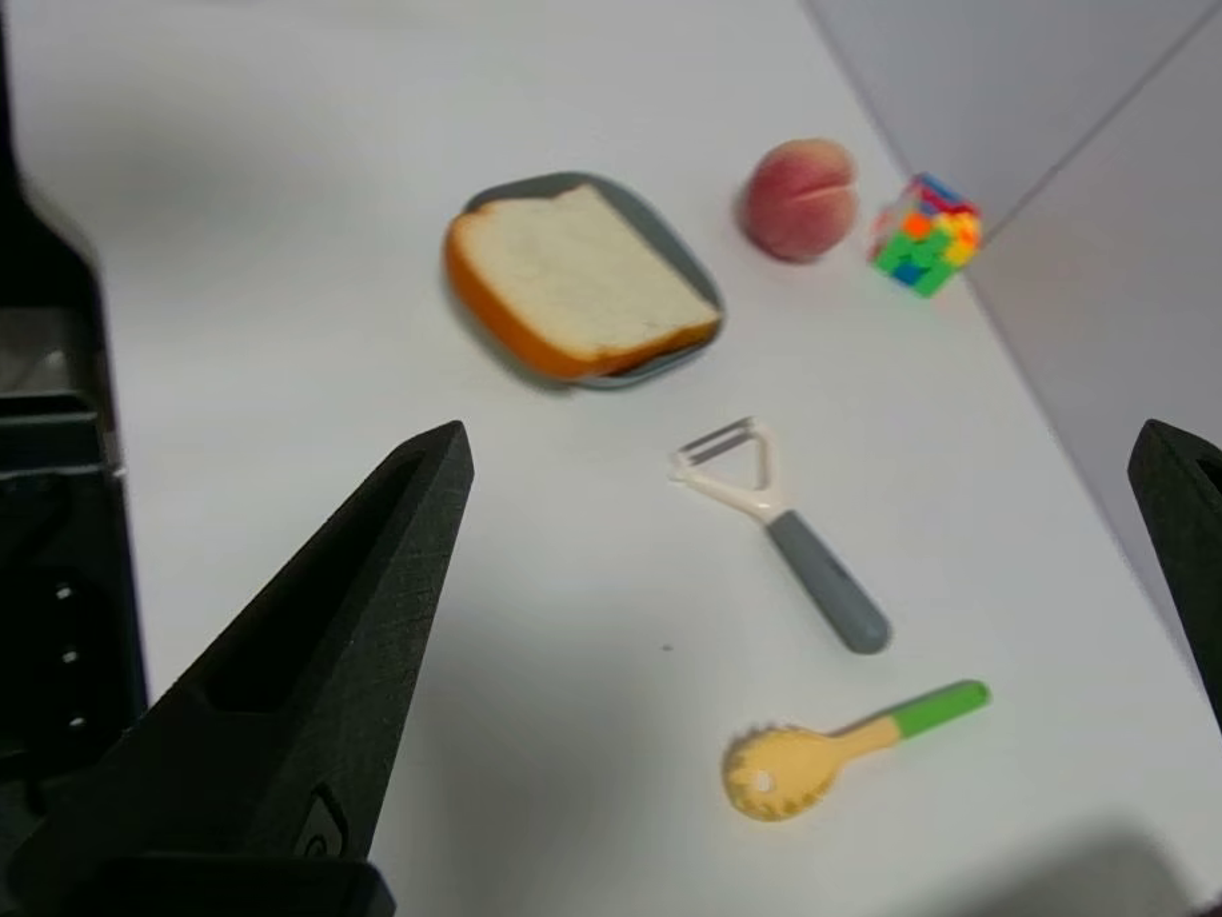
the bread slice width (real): 11.3 cm.
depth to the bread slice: 43.9 cm.
